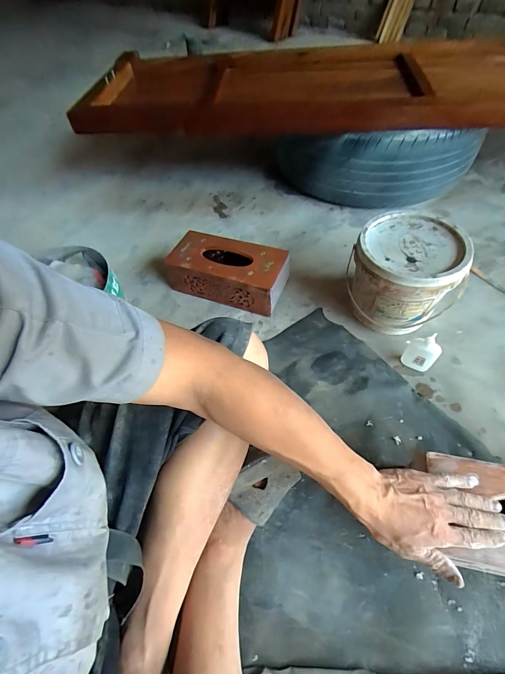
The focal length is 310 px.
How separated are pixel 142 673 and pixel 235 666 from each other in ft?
0.322

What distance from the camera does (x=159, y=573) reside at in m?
0.366

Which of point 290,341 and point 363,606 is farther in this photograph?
point 290,341

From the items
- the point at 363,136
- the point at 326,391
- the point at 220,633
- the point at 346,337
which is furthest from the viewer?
the point at 363,136

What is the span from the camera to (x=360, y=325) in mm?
674

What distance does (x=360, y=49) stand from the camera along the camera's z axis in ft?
3.022

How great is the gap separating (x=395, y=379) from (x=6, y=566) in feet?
1.938

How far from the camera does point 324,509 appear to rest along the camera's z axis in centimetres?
48.4

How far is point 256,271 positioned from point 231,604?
54.1cm

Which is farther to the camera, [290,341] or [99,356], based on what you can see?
[290,341]

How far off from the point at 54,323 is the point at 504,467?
542 mm

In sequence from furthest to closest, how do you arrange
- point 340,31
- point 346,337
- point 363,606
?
1. point 340,31
2. point 346,337
3. point 363,606

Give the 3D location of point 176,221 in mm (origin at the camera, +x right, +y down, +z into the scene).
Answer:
(-231, -352, 948)

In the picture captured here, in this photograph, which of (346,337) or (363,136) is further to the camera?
(363,136)

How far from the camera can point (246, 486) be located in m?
0.441

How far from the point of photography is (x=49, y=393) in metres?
0.212

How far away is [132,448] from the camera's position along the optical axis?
0.378 meters

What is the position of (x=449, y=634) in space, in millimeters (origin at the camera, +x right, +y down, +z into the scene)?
(248, 374, 392)

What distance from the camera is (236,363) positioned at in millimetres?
295

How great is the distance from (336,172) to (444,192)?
1.028 feet

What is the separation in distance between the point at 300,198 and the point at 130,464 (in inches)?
34.20

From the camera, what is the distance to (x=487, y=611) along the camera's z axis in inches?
15.91

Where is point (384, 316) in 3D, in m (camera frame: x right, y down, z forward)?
(0.259, -0.040, 0.613)
